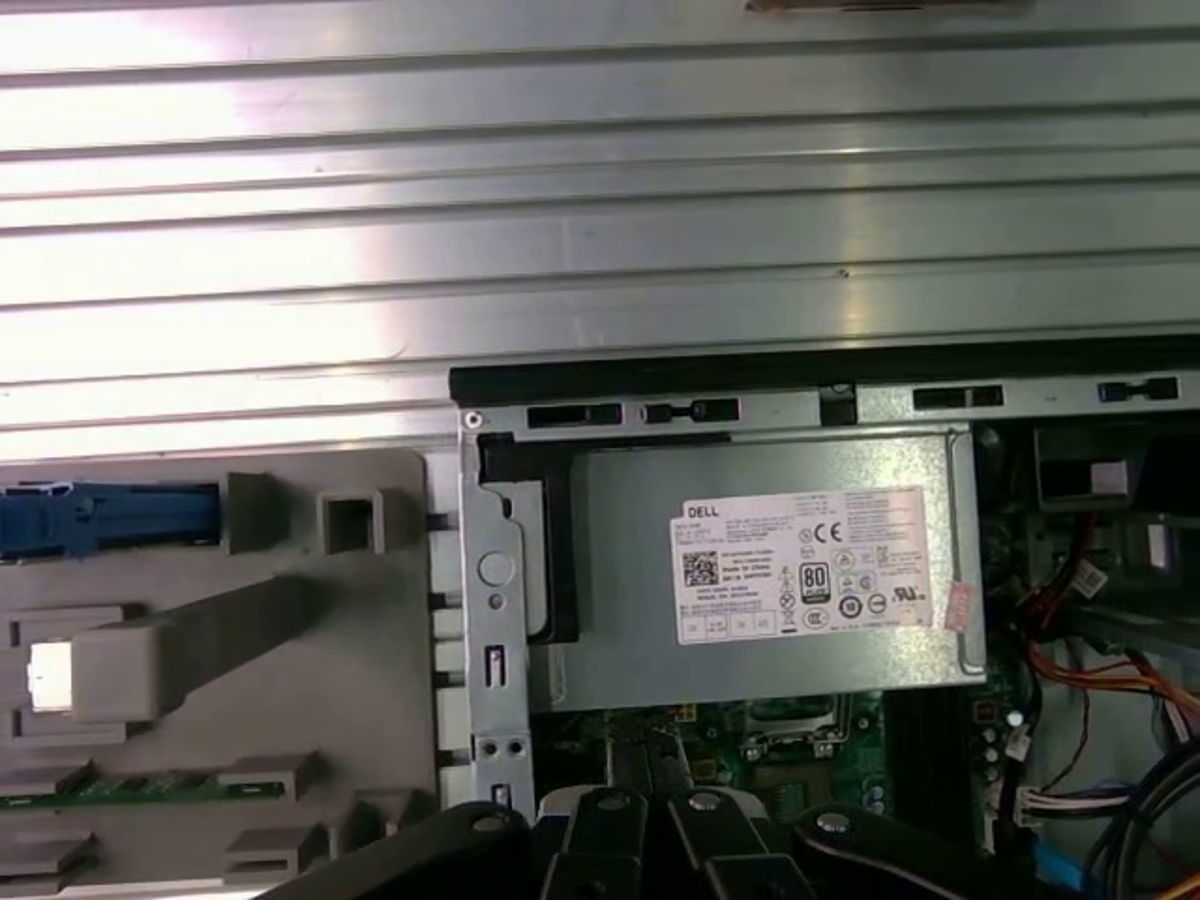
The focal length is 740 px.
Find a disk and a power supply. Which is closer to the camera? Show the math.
Disk: at (92, 522), depth ≈ 24.8 cm
Power supply: at (788, 570), depth ≈ 22.0 cm
Depths: 22.0 < 24.8
Answer: power supply
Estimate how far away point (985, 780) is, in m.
0.352
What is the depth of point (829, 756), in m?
0.356
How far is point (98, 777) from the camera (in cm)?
35.8
